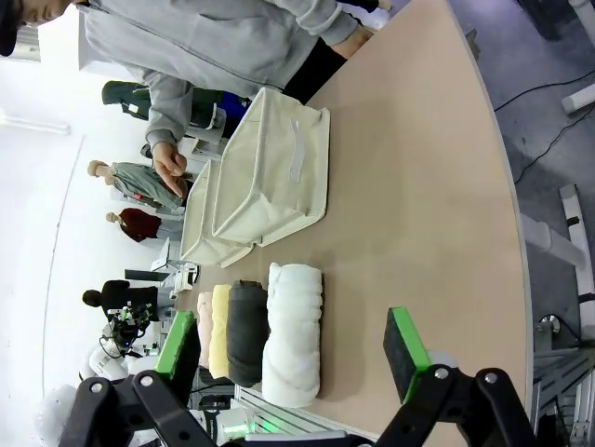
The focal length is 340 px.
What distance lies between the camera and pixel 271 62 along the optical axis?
0.68 m

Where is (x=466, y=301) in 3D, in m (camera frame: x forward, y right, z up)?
(0.295, 0.164, -0.069)

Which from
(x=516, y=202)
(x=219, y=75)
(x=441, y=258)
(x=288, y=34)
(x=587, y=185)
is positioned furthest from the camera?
(x=587, y=185)

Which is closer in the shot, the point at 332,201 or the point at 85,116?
the point at 332,201

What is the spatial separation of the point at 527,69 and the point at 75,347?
17.700ft

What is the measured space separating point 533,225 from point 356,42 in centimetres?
55.3

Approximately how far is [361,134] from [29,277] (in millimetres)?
5085

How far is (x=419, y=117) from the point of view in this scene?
1.292 feet

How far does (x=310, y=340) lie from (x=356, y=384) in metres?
0.10

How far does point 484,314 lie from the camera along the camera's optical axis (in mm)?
273

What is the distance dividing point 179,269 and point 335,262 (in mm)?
2354

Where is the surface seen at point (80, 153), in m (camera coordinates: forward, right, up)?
(4.553, -3.519, 1.242)

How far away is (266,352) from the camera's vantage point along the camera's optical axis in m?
0.48

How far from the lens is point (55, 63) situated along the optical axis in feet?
9.78

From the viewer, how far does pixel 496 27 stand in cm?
116.4

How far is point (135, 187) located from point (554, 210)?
9.752ft

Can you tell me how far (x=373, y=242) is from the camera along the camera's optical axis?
437 mm

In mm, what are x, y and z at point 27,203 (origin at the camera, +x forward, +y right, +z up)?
(3877, -4065, 400)

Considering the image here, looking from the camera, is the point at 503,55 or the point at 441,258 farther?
the point at 503,55

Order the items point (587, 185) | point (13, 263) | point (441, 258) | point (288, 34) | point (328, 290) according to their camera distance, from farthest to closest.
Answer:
point (13, 263)
point (587, 185)
point (288, 34)
point (328, 290)
point (441, 258)

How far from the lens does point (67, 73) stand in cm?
331.7

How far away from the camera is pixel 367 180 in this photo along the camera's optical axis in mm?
471

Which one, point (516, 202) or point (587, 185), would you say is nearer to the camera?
point (516, 202)
